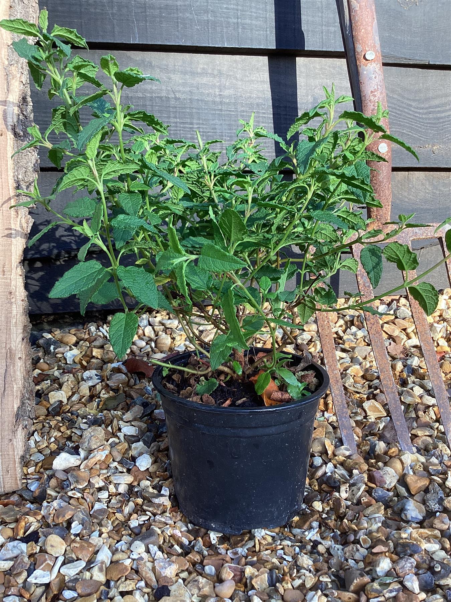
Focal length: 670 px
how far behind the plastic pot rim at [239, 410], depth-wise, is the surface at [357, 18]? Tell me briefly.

Roughly 29.9 cm farther from the camera.

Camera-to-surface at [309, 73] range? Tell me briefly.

Looks like 117.5 cm.

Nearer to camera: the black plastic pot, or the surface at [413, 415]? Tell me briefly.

Going with the black plastic pot.

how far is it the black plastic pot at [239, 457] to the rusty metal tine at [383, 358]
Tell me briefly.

About 32.8 cm.

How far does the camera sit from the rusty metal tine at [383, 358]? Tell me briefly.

The rusty metal tine at [383, 358] sits about 98.0 cm away.

